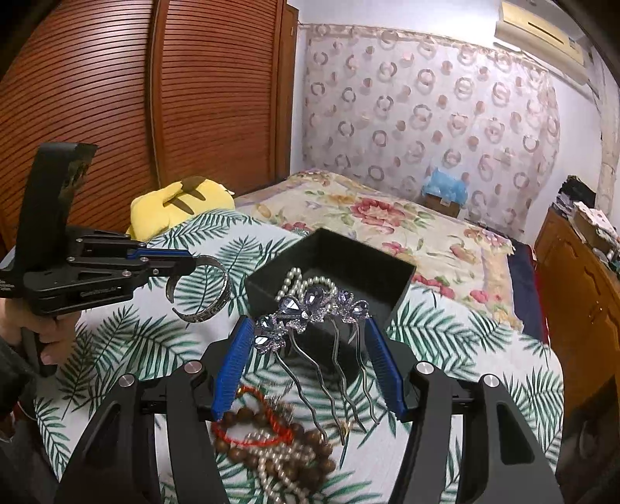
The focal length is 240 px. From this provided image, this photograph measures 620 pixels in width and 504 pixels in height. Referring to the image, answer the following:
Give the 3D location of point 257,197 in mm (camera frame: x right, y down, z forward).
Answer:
(-230, -291, 1038)

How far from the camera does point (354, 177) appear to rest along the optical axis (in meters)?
2.089

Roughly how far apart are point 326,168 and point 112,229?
6.351ft

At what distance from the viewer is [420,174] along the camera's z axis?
1.765 meters

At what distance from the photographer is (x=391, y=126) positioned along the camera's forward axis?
1672 millimetres

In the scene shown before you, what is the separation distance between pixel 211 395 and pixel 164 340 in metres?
0.198

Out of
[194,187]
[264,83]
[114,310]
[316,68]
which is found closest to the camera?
[114,310]

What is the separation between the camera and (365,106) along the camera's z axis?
5.525 feet

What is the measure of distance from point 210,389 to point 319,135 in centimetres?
233.0

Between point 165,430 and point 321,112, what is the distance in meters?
2.339

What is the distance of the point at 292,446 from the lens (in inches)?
5.25

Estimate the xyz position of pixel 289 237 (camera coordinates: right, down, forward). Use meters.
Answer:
(-0.030, -0.037, 0.370)

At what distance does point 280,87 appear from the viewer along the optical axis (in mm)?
1073

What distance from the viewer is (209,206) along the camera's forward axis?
2.225ft

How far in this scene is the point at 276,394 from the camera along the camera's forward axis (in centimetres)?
18.3

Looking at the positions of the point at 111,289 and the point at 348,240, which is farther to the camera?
the point at 348,240

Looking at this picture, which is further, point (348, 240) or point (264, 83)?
point (264, 83)

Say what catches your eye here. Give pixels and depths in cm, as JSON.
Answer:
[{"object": "fragile jewelled hair comb", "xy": [310, 310], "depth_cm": 12.1}]
